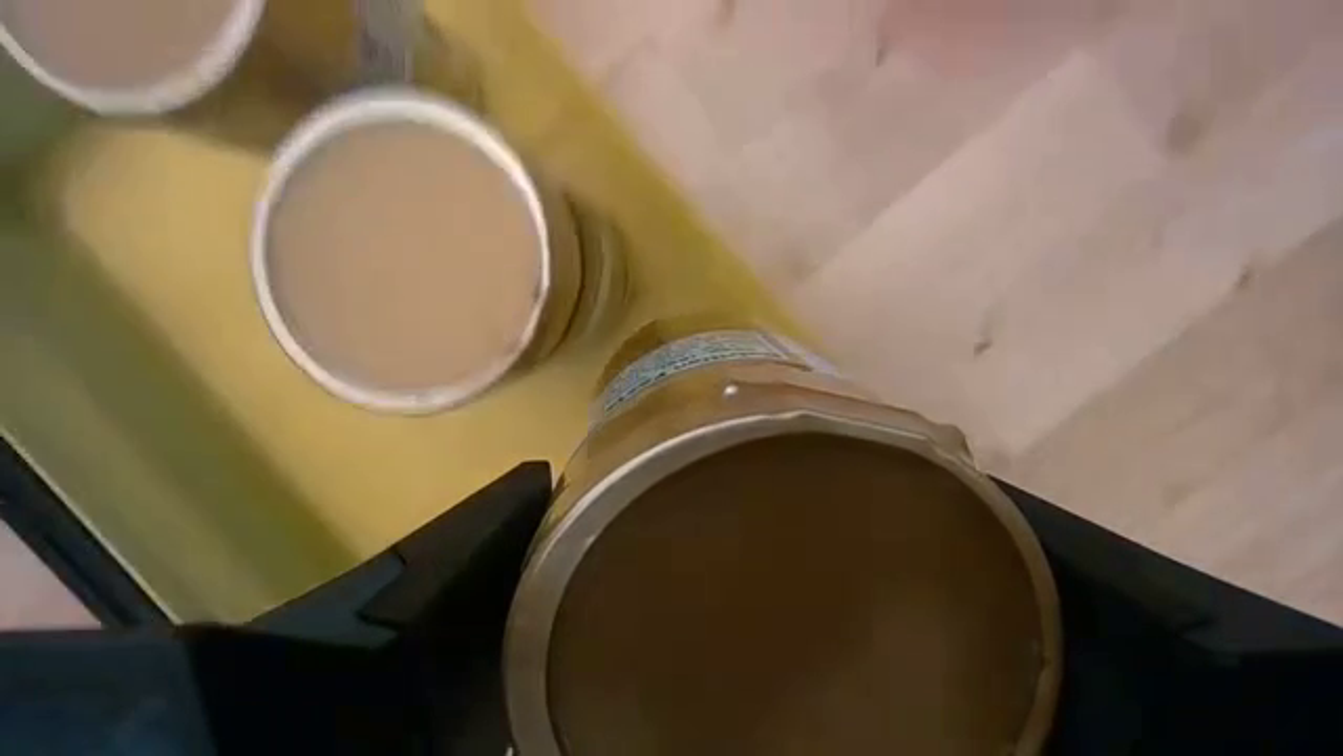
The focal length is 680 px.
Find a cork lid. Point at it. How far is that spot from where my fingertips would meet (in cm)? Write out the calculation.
Where the fingertips would meet: pixel (740, 503), depth ≈ 11.0 cm
Cork lid: pixel (808, 612), depth ≈ 7.0 cm
Forward = object depth - fingertip depth = 7.0 - 11.0 = -4.0 cm
Right of the fingertips ≈ 0.3 cm
Down from the fingertips ≈ 0.4 cm
Straight-line distance = sqrt(forward^2 + right^2 + down^2) = sqrt((-4.0)^2 + 0.3^2 + 0.4^2) = 4.0 cm
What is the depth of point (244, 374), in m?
0.247
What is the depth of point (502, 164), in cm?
12.1
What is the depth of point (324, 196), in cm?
12.2
